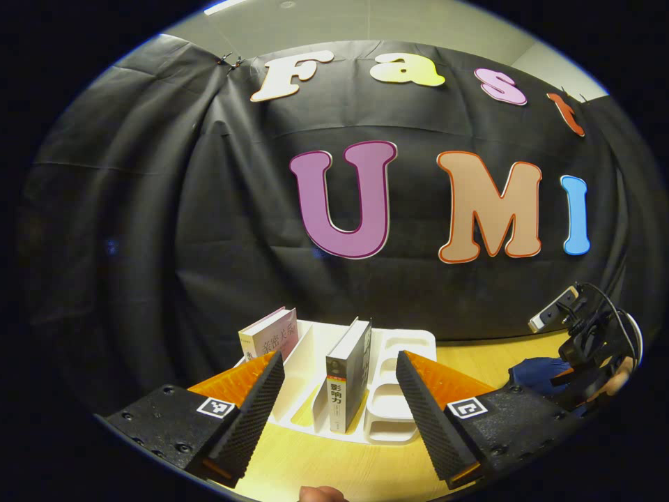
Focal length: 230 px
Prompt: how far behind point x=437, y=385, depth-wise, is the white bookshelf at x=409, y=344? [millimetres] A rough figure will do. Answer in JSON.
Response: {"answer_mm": 314}

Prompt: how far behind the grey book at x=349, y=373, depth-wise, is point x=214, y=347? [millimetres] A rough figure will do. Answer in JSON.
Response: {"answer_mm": 338}

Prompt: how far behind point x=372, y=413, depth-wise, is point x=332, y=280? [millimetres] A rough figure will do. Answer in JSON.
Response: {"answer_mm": 392}

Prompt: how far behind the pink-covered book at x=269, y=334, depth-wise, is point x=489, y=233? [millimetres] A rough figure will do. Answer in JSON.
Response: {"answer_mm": 120}

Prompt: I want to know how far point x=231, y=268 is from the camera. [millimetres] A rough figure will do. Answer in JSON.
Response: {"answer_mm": 626}

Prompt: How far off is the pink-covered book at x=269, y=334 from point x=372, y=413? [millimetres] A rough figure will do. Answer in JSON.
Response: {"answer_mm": 231}

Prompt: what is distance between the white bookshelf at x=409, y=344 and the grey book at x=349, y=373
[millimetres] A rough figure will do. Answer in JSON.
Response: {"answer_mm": 185}

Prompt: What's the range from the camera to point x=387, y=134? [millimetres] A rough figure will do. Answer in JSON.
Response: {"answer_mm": 503}

